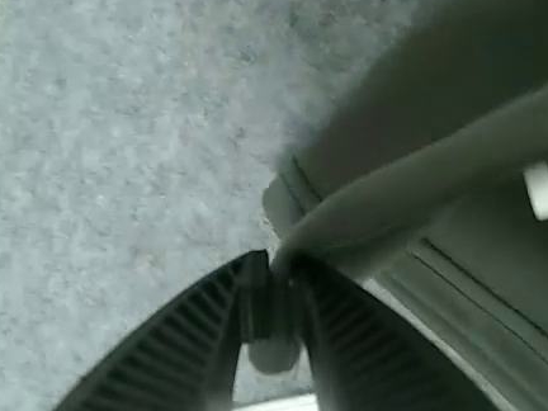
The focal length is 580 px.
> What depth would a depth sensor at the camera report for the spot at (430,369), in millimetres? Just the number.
94
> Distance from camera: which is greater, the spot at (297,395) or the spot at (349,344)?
spot at (297,395)
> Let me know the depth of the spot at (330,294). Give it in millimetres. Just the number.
117
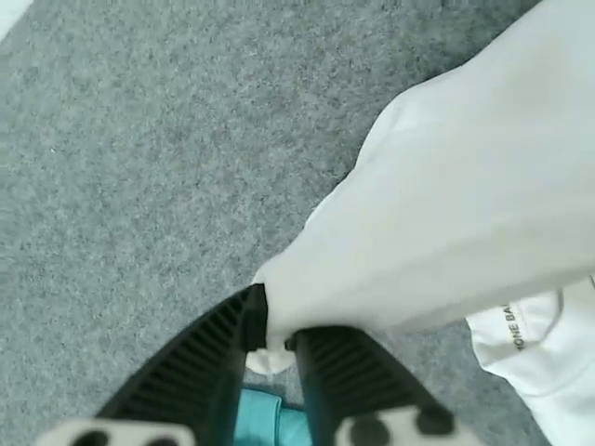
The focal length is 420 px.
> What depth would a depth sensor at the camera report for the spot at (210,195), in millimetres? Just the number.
231
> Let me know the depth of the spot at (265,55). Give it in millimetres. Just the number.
215
